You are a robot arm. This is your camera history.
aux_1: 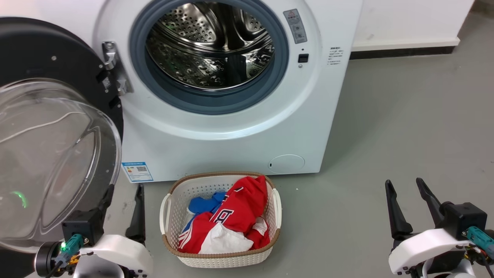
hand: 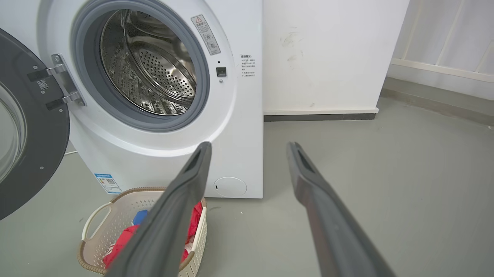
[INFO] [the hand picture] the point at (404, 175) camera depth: 76.7cm
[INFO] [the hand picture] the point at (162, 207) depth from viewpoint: 7.2cm
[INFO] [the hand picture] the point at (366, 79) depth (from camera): 99.6cm
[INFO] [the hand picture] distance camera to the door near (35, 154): 44.0cm
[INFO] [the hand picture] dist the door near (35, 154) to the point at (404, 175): 121.6cm
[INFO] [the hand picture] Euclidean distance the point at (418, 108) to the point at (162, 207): 163.5cm
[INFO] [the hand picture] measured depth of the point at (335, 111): 109.7cm
